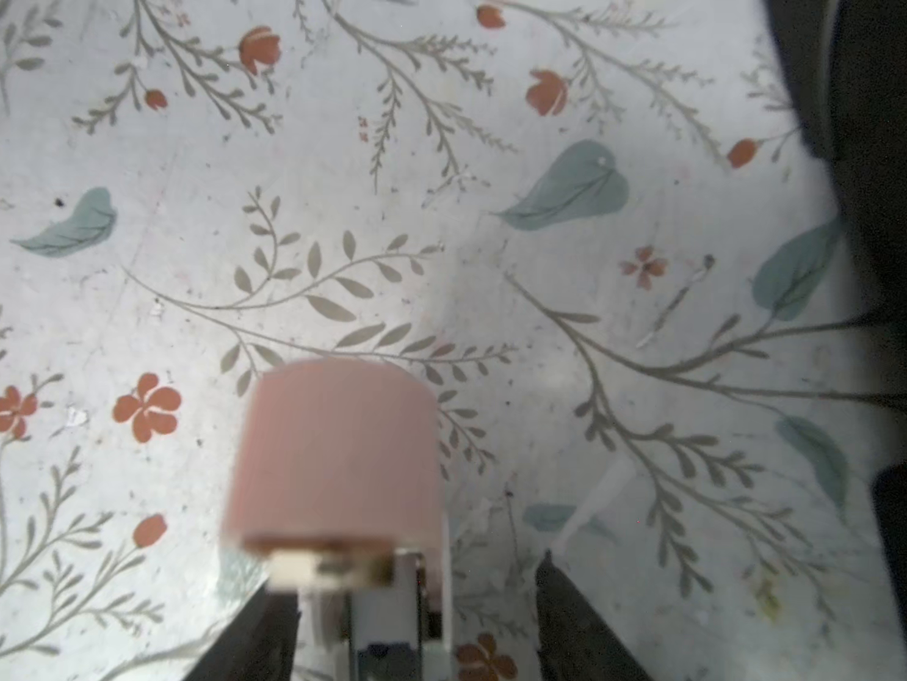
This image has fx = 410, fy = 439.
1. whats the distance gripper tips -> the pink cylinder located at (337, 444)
2.9 in
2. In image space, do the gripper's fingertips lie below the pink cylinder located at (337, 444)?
yes
